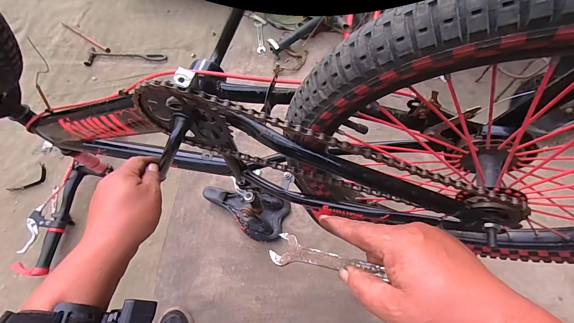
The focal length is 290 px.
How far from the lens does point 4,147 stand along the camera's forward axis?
34.72 inches

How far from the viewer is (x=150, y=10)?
1082 mm

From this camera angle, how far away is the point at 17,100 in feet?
1.728

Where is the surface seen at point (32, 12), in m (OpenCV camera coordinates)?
(-0.934, -0.545, 1.058)

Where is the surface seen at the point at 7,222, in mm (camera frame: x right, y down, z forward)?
(-759, 165, 784)

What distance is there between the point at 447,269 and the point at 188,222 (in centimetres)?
68.6

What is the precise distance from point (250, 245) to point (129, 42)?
2.722 ft

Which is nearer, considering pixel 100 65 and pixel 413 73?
pixel 413 73

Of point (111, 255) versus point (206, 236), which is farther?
point (206, 236)

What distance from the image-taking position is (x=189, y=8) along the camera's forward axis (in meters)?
1.084

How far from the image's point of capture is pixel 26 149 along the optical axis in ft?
2.812

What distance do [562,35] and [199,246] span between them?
752 millimetres

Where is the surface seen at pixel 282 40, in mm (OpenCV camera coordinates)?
(-14, -394, 944)

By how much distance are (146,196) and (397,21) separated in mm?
290

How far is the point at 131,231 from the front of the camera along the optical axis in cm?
29.0

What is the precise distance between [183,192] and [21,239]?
0.436 m

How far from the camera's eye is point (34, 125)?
0.565 meters

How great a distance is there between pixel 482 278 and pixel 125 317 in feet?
0.976

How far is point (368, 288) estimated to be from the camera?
22.8cm

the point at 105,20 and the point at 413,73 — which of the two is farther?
the point at 105,20

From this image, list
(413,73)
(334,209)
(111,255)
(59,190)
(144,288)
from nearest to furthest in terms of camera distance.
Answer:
(413,73)
(111,255)
(334,209)
(144,288)
(59,190)

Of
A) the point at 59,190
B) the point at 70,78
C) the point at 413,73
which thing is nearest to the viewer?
the point at 413,73

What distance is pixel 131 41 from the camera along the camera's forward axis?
1014 mm
